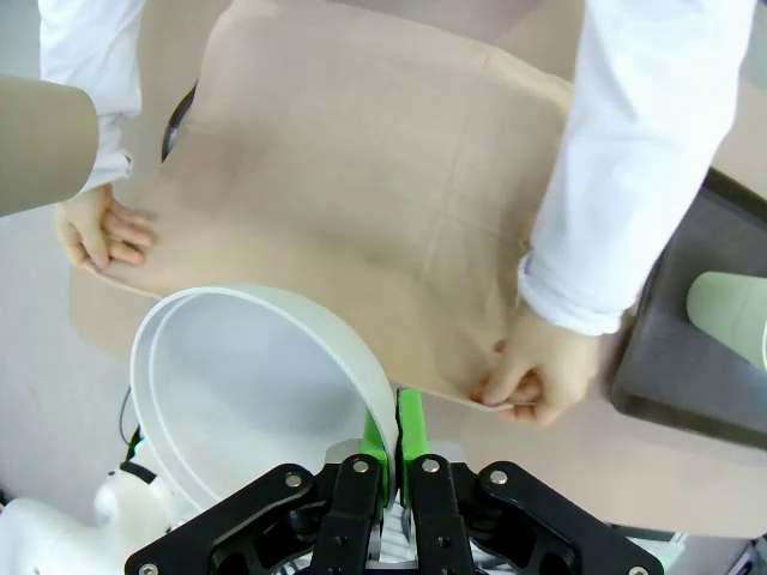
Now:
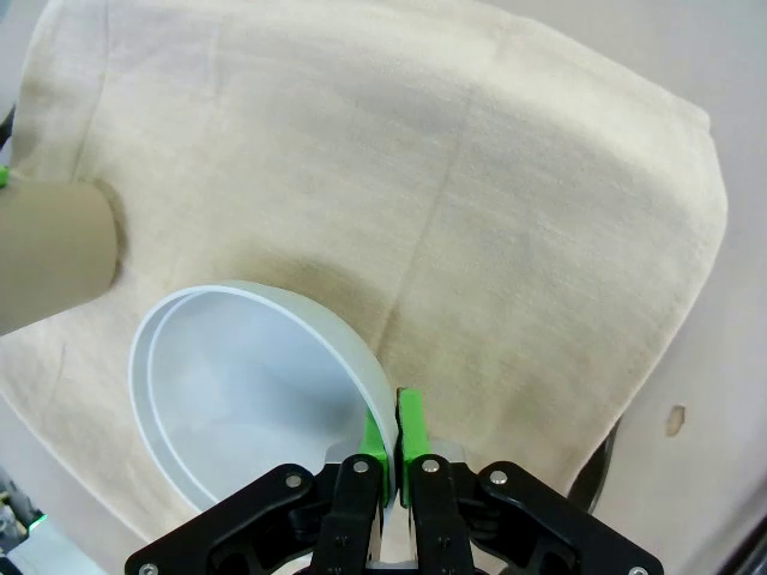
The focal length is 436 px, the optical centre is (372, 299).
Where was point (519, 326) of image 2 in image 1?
[529, 164]
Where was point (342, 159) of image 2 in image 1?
[447, 108]
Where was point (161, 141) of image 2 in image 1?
[345, 104]
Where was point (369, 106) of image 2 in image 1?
[457, 86]
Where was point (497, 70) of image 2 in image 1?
[506, 70]
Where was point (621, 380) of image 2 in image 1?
hidden
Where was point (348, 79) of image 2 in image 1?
[445, 76]
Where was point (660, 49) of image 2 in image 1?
[568, 55]
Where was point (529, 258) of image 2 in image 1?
[528, 138]
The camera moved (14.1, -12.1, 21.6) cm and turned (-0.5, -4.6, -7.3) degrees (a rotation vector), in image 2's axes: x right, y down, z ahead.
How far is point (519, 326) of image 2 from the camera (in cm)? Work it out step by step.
Match in image 1: (529, 164)
Lens distortion: too large to triangulate
Depth: about 15.8 cm
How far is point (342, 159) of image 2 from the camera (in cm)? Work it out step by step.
Match in image 1: (447, 108)
Lens distortion: too large to triangulate
Depth: about 17.3 cm
